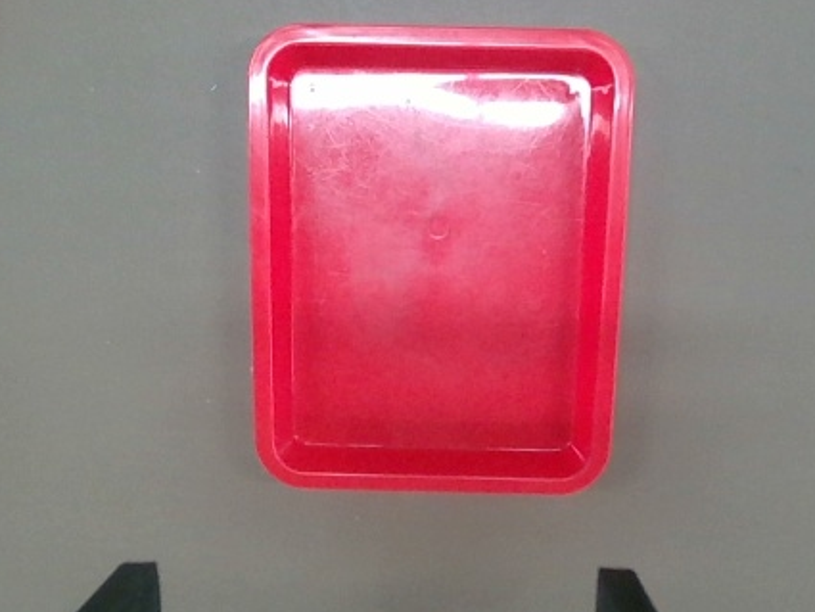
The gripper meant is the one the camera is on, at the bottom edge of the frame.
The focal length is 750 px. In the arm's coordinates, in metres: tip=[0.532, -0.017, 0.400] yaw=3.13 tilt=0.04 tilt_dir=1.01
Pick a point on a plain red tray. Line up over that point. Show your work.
Plain red tray: pixel (440, 171)
Where the gripper would land: (425, 314)
Offset right in the picture ≈ 0.012 m
Offset up in the picture ≈ 0.105 m
Picture right, in the arm's axes = (cos(yaw), sin(yaw)) = (cos(3.13), sin(3.13)) = (-1.000, 0.012)
Picture up, in the arm's axes = (-sin(yaw), cos(yaw)) = (-0.012, -1.000)
Move = offset right × picture right + offset up × picture up = 0.012 × (-1.000, 0.012) + 0.105 × (-0.012, -1.000) = (-0.013, -0.105) m
New position = tip + move = (0.532, -0.017) + (-0.013, -0.105) = (0.519, -0.122) m
Distance to move = √((-0.013)² + (-0.105)²) = 0.106 m
Lined up already (within 0.02 m)? 0.106 ≥ 0.02, so no
